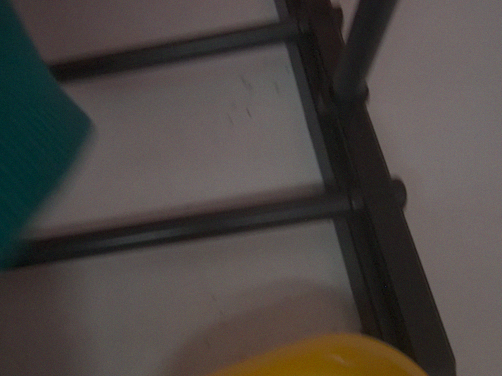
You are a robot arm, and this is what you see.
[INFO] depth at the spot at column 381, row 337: 24.9 centimetres
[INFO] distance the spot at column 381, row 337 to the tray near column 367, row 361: 3.9 centimetres
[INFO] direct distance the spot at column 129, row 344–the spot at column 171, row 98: 20.5 centimetres
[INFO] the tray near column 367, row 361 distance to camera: 21.3 centimetres
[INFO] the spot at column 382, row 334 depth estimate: 24.8 centimetres
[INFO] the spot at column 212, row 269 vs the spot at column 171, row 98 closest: the spot at column 212, row 269
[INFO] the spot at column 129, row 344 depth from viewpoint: 25.5 centimetres
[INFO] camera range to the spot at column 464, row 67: 39.2 centimetres
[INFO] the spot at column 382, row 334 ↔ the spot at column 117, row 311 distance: 17.4 centimetres
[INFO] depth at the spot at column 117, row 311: 26.5 centimetres
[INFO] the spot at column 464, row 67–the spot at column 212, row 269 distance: 27.2 centimetres
